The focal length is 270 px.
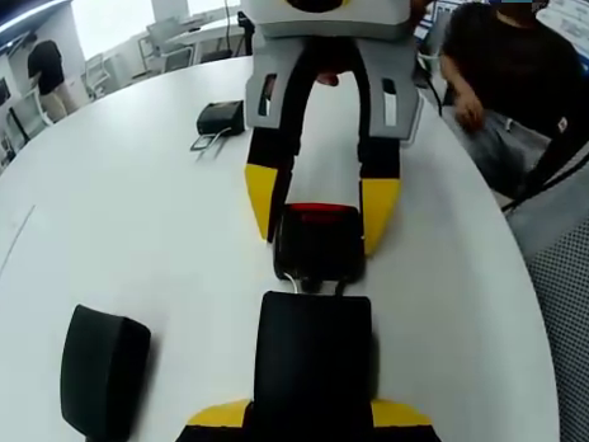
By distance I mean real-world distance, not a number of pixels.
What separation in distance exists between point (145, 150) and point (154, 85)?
309 mm

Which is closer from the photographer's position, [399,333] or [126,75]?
[399,333]

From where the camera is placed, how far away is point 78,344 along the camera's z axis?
0.10 metres

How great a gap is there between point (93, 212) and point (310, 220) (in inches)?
8.57

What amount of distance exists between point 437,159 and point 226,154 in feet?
0.65

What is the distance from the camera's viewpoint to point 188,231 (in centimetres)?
18.4

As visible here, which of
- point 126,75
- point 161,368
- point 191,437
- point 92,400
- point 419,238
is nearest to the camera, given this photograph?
point 191,437

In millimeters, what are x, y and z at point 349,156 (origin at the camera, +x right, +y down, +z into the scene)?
(48, -58, 230)

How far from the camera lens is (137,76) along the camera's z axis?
10.896ft

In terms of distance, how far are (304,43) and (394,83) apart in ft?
0.18

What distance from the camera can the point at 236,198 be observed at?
202 mm

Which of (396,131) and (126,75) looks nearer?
(396,131)

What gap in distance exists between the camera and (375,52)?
0.12 meters

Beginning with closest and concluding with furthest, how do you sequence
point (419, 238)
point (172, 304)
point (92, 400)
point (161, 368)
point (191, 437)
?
point (191, 437) → point (92, 400) → point (161, 368) → point (172, 304) → point (419, 238)

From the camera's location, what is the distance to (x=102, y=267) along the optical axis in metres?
0.17

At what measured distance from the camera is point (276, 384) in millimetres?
89

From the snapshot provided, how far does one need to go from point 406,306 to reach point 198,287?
0.12m

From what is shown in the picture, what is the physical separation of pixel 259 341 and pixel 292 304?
0.070ft

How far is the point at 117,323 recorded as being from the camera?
110mm

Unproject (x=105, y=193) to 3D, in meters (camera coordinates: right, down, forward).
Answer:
(-0.194, -0.038, 0.229)

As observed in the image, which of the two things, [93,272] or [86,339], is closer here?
[86,339]

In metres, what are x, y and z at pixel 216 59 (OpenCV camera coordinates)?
(-0.615, -1.322, 1.808)

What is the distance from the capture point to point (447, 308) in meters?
0.14
